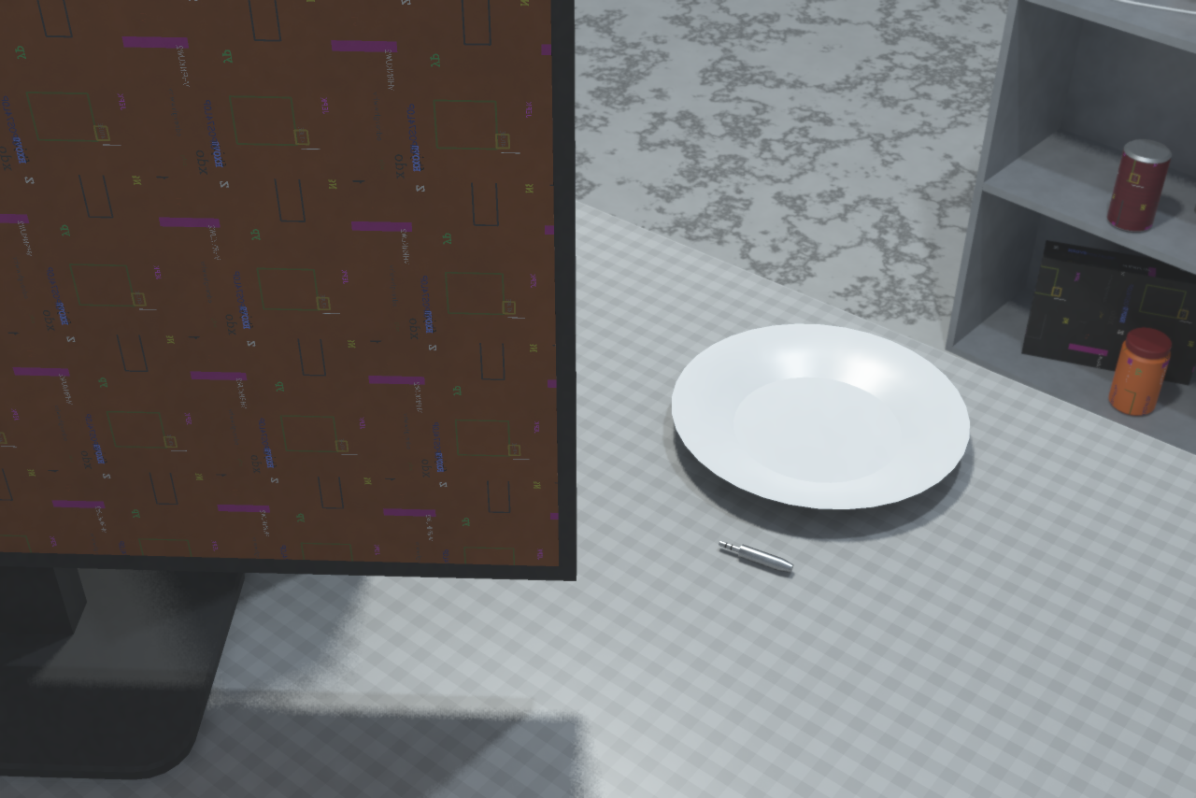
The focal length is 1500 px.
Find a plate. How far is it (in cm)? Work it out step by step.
Position in the image: (820, 416)
Opposite edges: (673, 416), (968, 416)
Size in the image = 968 - 673 = 295 px
Actual size: about 19.2 cm
Depth = focal length * actual size / size in the image = 1500 * 19.2 / 295 = 97.6 cm
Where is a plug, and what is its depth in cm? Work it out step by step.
Position in the image: (760, 557)
Opposite edges: (719, 542), (793, 568)
Size in the image = sqrt((793 - 719)^2 + (568 - 542)^2) = 78 px
Actual size: about 4.7 cm
Depth = focal length * actual size / size in the image = 1500 * 4.7 / 78 = 90.4 cm
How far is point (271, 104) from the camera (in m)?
0.615
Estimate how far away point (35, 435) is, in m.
0.729
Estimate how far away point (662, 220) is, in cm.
283.2
